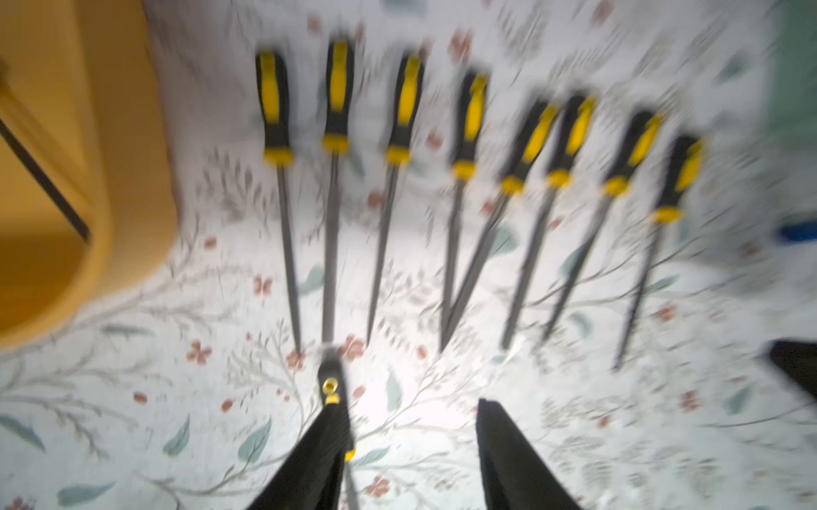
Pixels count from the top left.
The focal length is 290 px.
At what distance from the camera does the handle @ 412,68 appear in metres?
0.177 m

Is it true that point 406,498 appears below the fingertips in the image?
yes

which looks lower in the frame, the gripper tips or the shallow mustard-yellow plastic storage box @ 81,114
the gripper tips

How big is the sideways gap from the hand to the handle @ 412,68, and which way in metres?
right 0.003 m

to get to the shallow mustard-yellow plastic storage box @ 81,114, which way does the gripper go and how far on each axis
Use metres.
left 0.128 m, then up 0.084 m, then forward 0.061 m

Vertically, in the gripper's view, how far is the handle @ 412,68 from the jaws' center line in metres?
up 0.105 m

